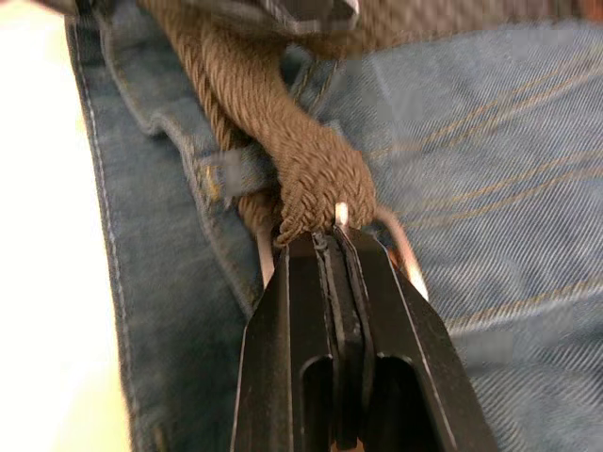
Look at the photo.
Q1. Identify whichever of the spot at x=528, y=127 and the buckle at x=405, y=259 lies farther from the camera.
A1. The spot at x=528, y=127

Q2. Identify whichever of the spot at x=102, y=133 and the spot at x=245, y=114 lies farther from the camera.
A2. The spot at x=102, y=133

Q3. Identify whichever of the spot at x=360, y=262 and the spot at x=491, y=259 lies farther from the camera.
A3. The spot at x=491, y=259

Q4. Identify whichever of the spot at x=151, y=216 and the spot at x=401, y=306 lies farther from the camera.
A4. The spot at x=151, y=216

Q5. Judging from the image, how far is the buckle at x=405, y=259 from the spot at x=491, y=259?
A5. 3.3 centimetres

